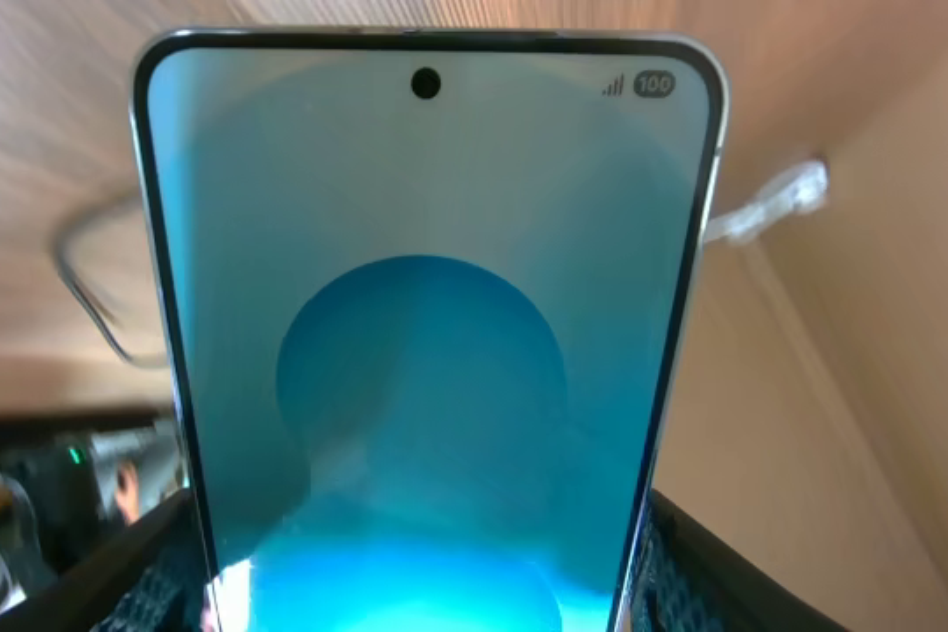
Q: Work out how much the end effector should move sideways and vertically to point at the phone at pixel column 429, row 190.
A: right: 2 millimeters; up: 55 millimeters
